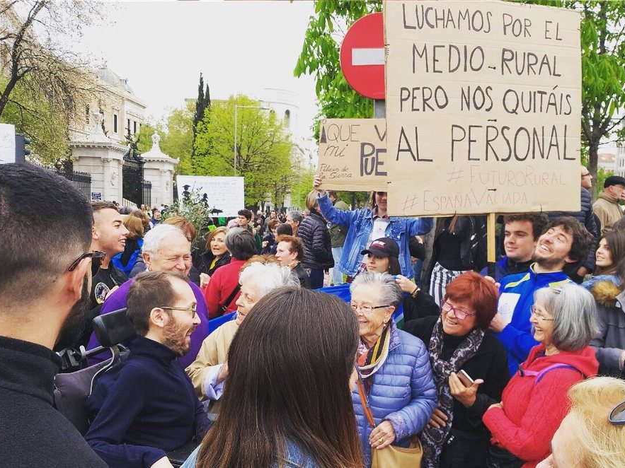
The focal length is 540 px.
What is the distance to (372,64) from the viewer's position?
4.41 m

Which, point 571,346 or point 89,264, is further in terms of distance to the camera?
point 571,346

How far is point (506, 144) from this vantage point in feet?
11.8

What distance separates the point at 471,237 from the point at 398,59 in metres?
2.03

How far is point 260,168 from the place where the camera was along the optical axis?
44221 mm

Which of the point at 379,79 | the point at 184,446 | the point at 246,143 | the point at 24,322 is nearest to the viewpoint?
the point at 24,322

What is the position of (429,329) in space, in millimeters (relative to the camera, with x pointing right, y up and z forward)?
(763, -621, 3484)

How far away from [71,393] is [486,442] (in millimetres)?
2302

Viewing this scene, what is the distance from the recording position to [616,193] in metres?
6.93

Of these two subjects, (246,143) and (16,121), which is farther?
(246,143)

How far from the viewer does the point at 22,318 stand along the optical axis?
127 centimetres

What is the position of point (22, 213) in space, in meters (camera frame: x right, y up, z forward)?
(-0.68, 0.05, 1.27)

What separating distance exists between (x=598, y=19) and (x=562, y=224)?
8.11 meters

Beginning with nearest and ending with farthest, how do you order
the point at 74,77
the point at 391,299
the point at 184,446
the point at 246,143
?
the point at 184,446 < the point at 391,299 < the point at 74,77 < the point at 246,143

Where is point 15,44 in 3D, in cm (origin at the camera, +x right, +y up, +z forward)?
(-1102, 706, 2005)

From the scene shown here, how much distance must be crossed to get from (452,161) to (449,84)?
0.50 meters

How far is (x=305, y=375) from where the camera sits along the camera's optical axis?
1.46 m

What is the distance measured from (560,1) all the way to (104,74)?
7668 centimetres

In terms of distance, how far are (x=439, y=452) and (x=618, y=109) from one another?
26.2 ft

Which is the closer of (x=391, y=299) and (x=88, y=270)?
(x=88, y=270)

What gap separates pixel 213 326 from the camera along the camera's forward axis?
402 cm

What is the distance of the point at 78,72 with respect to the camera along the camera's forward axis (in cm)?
2187

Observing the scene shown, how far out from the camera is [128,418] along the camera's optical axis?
2300mm
